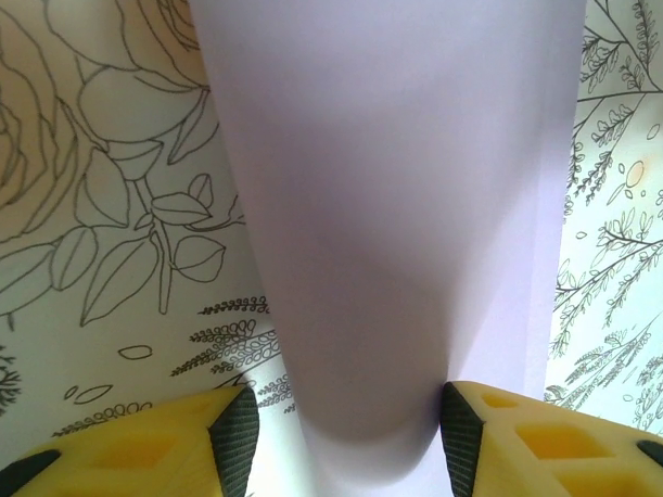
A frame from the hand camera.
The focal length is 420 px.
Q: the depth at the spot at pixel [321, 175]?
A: 7.9 cm
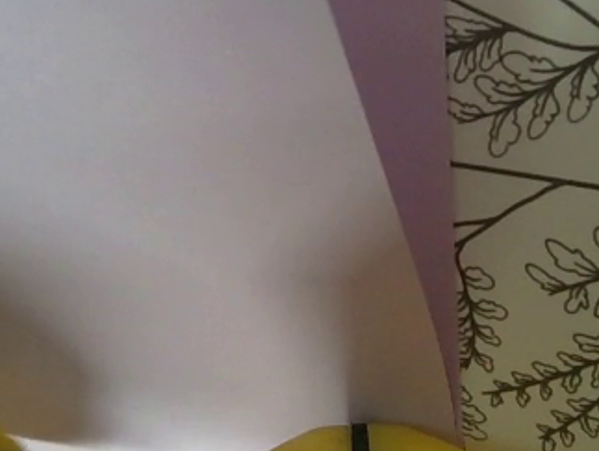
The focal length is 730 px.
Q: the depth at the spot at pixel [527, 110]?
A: 7.1 cm
